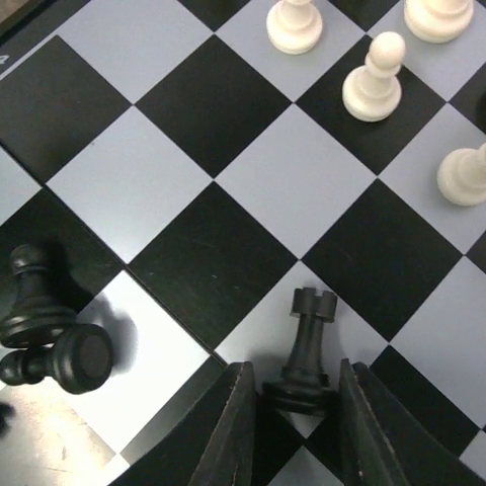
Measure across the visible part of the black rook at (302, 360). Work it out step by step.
True size ≈ 2.8 cm
Edges: (294, 411), (315, 289)
Size in pixels = √((315 − 294)² + (411 − 289)²) = 124 px
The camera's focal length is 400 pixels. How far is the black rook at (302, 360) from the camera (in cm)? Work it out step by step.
Distance from the camera = focal length × true size ÷ size in pixels = 400 × 2.8 ÷ 124 = 9.0 cm
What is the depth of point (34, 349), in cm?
8.9
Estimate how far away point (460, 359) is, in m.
0.10
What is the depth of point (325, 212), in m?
0.11
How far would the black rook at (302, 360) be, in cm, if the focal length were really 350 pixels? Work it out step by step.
Distance from the camera = focal length × true size ÷ size in pixels = 350 × 2.8 ÷ 124 = 7.9 cm
